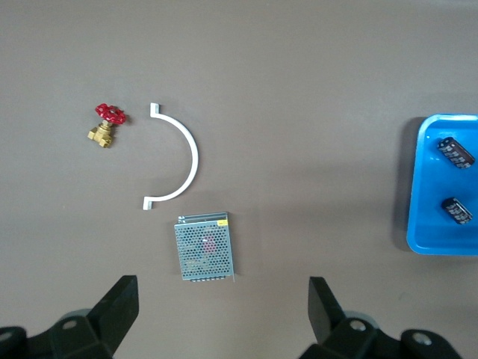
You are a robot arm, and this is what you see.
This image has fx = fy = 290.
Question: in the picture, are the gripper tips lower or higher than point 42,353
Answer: higher

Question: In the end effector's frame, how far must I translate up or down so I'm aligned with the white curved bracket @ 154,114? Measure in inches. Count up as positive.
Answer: +6.0

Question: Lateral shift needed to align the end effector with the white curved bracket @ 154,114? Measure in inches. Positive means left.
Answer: +5.7

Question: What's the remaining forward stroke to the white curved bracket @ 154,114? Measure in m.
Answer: 0.368

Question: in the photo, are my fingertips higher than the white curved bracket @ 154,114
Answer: no

